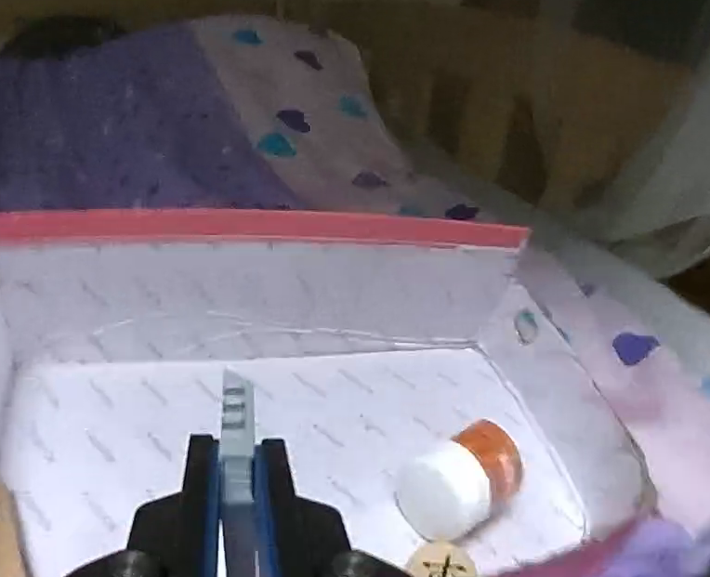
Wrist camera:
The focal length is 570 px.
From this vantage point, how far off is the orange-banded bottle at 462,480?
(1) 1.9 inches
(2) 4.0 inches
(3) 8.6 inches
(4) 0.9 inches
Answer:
3
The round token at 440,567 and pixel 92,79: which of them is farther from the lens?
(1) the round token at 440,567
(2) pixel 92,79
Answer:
2
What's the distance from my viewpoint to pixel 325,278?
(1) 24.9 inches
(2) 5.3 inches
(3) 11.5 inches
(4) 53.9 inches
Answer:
3
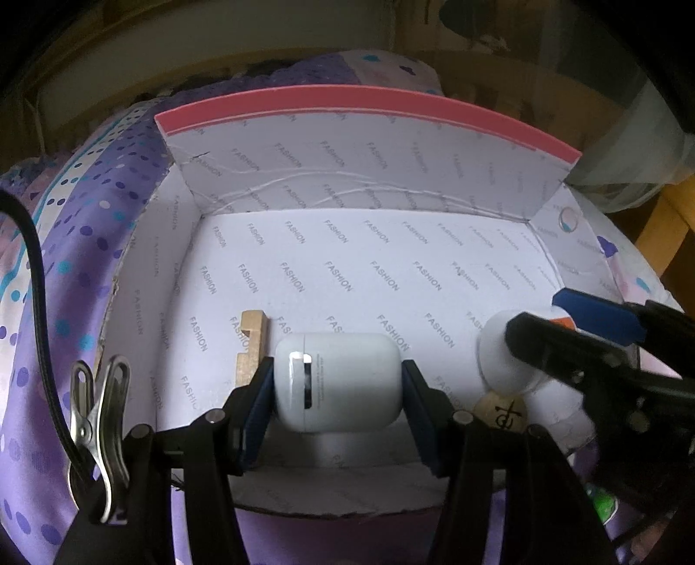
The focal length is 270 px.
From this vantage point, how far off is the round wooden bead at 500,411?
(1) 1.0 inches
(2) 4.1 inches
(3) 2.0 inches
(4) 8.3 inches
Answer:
2
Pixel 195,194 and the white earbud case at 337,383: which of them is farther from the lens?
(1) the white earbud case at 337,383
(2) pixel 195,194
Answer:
2
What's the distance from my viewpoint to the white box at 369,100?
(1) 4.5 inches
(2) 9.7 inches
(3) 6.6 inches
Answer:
1
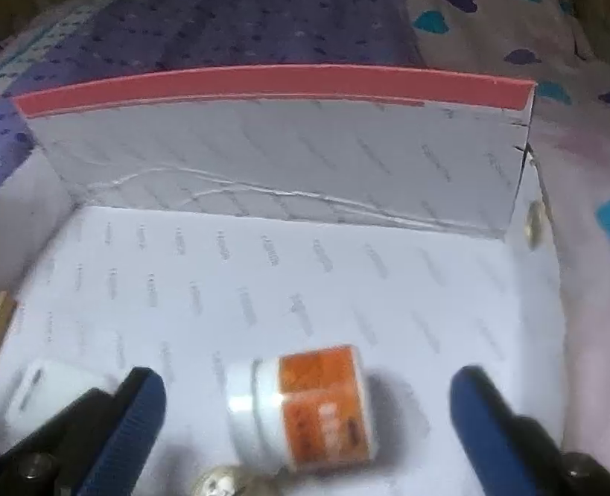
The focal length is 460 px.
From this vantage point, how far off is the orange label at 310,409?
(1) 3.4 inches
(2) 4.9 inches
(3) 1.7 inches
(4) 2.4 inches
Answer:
2
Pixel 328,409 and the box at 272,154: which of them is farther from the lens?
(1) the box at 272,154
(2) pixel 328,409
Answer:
1
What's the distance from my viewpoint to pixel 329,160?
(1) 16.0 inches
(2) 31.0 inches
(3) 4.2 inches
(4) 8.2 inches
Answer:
4
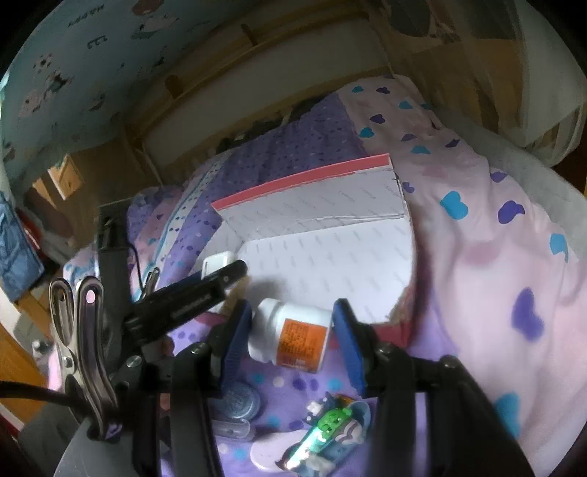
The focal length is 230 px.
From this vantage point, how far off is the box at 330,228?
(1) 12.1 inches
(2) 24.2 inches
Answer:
1
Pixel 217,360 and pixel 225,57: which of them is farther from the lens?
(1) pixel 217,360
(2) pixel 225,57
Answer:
2
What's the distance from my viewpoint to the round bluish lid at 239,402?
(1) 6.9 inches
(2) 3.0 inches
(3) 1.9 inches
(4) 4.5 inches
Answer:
1
